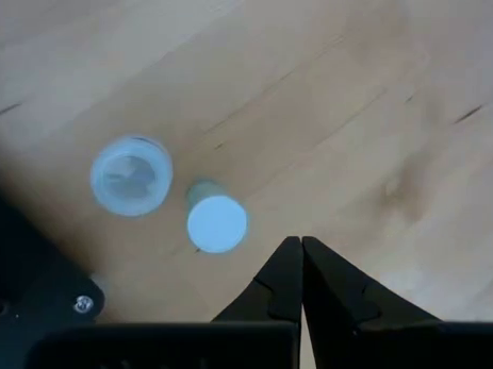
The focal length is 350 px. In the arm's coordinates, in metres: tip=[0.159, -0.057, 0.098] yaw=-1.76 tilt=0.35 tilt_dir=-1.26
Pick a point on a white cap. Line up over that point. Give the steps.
White cap: at (216, 217)
Going straight down, the gripper lands at: (252, 217)
Gap right in the picture ~ -0.016 m
Gap up in the picture ~ 0.001 m
Picture right, in the arm's axes = (cos(yaw), sin(yaw)) = (cos(-1.76), sin(-1.76)) = (-0.188, -0.982)
Picture up, in the arm's axes = (-sin(yaw), cos(yaw)) = (0.982, -0.188)
Move = gap right * picture right + gap up * picture up = -0.016 * (-0.188, -0.982) + 0.001 * (0.982, -0.188) = (0.004, 0.016) m
Target = tip + move = (0.159, -0.057) + (0.004, 0.016) = (0.163, -0.041) m
Distance to move = sqrt(0.004**2 + 0.016**2) = 0.016 m
Lined up already (within 0.02 m)? 0.016 < 0.02, so yes
